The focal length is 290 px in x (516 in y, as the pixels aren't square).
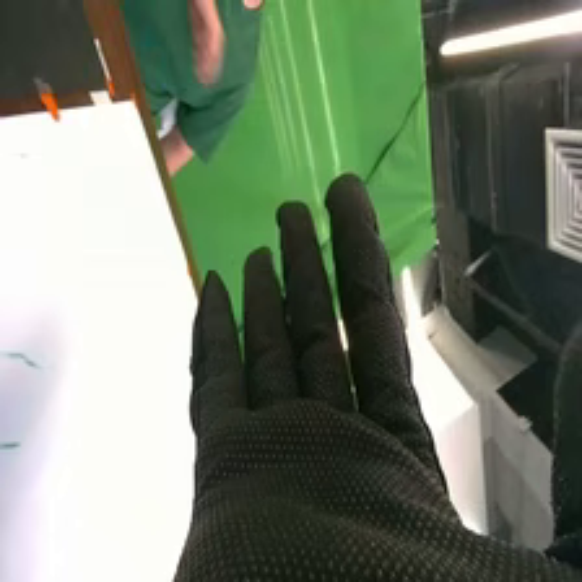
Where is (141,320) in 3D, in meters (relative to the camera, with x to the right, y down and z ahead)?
(-0.140, 0.017, 0.267)

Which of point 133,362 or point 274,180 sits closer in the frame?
point 133,362

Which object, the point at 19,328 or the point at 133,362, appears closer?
the point at 19,328

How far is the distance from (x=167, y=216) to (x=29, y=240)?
0.728 feet

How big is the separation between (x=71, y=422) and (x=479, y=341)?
2.494m

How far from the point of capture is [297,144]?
1144 mm

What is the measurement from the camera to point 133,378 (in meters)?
0.236

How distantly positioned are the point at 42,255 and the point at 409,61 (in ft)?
4.142

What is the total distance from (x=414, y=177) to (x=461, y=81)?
76.4 cm

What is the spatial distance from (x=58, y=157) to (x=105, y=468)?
131 mm

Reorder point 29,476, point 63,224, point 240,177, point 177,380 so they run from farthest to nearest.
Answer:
point 240,177 → point 177,380 → point 63,224 → point 29,476

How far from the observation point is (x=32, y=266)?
0.168 m

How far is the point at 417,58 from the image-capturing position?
1163mm

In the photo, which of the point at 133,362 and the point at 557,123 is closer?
the point at 133,362

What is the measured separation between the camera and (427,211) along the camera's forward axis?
130.6 centimetres

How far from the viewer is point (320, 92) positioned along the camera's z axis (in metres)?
1.130

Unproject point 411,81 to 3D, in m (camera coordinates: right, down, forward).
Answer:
(0.475, -0.470, 1.179)

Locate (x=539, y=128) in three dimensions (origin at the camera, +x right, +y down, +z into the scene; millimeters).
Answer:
(1172, -431, 1391)

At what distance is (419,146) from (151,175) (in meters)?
1.153

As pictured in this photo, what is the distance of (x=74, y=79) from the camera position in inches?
9.90

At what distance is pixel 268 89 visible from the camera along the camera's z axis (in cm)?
109.5

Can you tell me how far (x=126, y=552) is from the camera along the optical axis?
0.186m

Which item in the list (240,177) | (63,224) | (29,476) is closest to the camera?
(29,476)
